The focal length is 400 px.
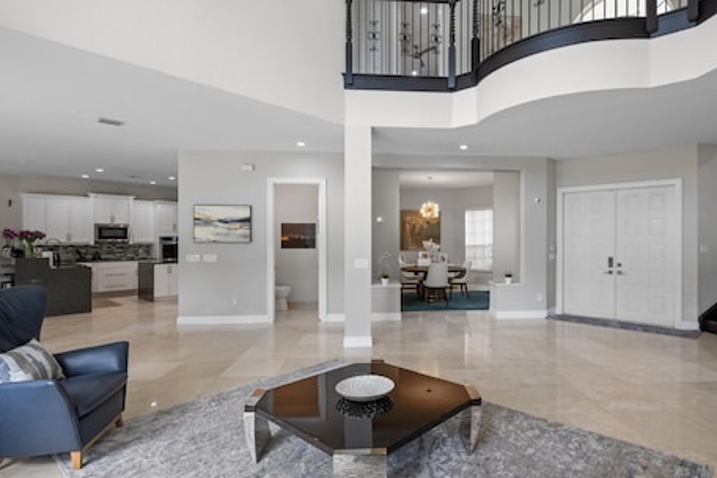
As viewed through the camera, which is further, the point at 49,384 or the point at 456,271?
the point at 456,271

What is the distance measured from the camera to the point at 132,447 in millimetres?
2941

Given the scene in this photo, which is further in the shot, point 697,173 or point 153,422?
point 697,173

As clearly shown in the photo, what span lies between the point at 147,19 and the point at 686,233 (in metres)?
6.97

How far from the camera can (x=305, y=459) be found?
2.63 m

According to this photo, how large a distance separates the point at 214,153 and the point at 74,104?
8.08 feet

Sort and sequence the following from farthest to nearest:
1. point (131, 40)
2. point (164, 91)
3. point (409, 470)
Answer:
1. point (164, 91)
2. point (131, 40)
3. point (409, 470)

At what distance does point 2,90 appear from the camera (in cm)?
393

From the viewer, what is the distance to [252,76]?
3970 millimetres

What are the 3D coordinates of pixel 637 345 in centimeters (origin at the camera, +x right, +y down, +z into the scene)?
(362, 137, 483)

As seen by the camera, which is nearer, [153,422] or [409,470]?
[409,470]

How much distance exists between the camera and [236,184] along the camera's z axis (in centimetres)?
670

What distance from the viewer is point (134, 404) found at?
3.68 metres

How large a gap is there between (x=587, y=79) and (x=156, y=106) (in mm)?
4135

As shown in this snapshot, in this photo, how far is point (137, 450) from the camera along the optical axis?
2.90 meters

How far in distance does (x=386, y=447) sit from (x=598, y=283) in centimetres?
583

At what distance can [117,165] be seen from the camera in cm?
804

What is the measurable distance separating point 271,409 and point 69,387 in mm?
1433

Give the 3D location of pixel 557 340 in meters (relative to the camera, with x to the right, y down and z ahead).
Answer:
(2.71, 1.36, 5.18)

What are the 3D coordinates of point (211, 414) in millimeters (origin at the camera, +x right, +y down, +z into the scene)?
(-1121, 1375, 3380)

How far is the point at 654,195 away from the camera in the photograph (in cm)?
573

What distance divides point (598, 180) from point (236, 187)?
5.92 metres

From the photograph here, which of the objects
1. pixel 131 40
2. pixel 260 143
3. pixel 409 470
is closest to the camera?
pixel 409 470
